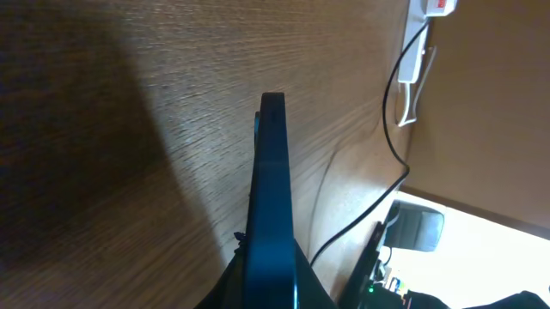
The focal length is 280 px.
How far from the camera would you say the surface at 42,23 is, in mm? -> 72 mm.
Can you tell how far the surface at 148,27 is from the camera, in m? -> 0.096 m.
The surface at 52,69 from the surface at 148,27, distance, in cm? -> 3.3 cm.
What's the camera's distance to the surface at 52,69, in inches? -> 3.0 in.
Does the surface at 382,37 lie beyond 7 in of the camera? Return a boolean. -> True
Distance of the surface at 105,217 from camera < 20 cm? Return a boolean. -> True
